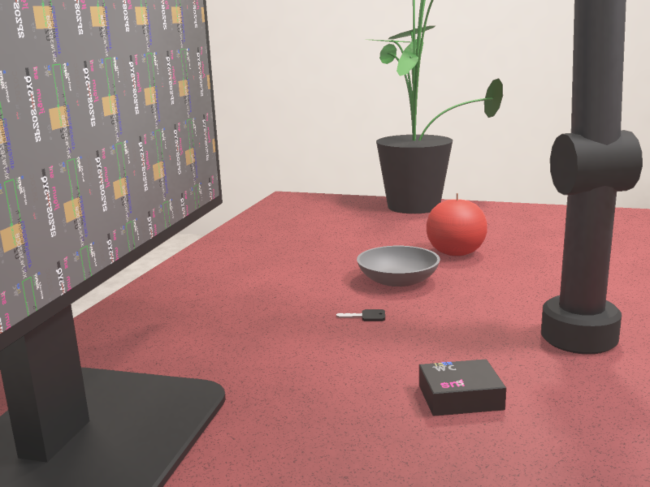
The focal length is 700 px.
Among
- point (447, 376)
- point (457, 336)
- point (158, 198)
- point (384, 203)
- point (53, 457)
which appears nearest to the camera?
point (53, 457)

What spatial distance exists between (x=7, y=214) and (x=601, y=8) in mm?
490

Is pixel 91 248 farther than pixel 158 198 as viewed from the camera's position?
No

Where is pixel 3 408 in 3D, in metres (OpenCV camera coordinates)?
(-0.276, 0.142, 0.597)

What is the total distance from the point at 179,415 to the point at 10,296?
0.578 feet

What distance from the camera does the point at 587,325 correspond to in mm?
642

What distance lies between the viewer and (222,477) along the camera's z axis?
1.630ft

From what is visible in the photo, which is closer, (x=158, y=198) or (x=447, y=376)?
(x=447, y=376)

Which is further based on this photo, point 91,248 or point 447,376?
point 447,376

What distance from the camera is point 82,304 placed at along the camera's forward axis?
2551 millimetres

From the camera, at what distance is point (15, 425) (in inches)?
19.73

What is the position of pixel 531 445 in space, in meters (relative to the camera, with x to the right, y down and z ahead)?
(0.155, 0.151, 0.522)

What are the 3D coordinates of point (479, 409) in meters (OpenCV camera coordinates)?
(0.126, 0.135, 0.565)

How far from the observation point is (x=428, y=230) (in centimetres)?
91.9

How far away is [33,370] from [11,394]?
2.7cm

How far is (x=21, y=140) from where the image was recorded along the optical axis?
44.7 cm

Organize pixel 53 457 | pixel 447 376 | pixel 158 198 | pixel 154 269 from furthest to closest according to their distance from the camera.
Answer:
pixel 154 269 → pixel 158 198 → pixel 447 376 → pixel 53 457

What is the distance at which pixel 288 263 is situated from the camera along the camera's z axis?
0.925 meters

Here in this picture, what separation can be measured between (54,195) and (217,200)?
0.285m

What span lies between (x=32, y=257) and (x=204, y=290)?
38.7cm

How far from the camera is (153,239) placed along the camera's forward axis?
24.56 inches

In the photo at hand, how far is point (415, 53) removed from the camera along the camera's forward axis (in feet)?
3.629

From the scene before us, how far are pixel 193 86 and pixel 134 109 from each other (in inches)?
4.69
